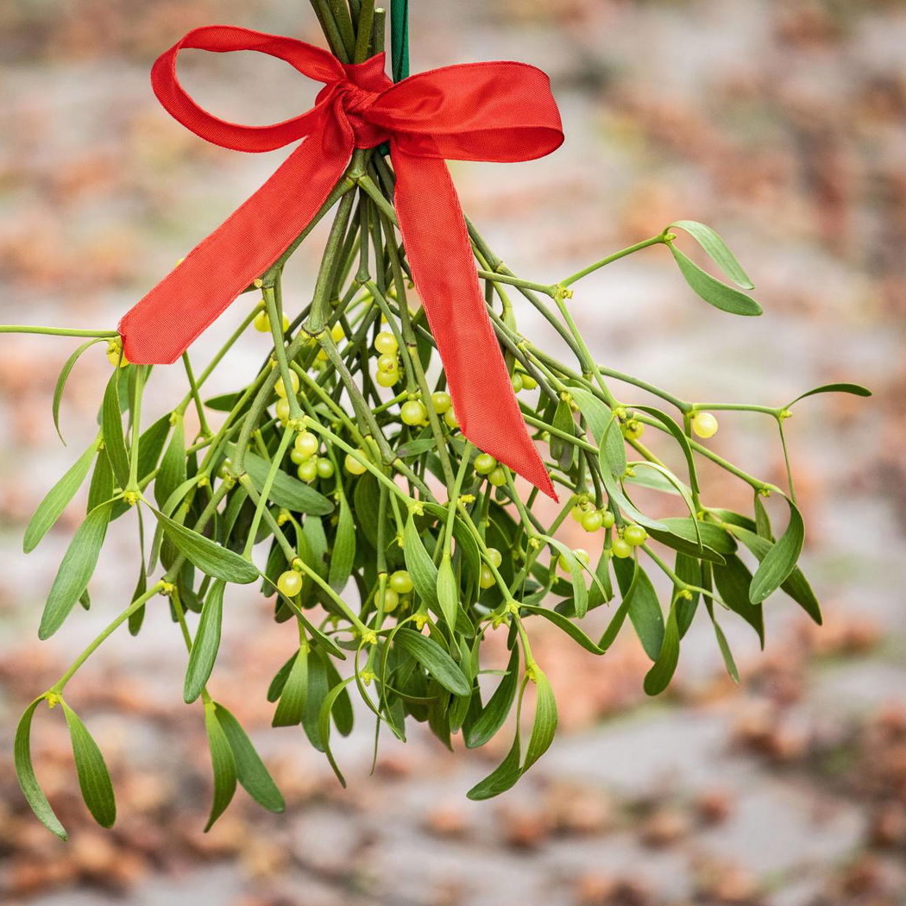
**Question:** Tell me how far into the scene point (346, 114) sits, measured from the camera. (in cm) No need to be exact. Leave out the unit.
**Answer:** 63

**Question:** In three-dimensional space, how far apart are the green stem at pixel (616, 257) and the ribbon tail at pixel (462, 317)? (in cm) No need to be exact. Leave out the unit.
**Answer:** 5

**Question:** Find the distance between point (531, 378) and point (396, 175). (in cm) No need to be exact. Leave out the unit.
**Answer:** 8

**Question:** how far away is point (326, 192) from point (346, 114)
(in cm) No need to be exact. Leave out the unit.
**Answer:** 3

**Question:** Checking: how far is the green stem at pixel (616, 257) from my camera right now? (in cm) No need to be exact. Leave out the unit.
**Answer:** 62

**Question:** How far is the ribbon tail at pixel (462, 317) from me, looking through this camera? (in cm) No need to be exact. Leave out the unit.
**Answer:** 62

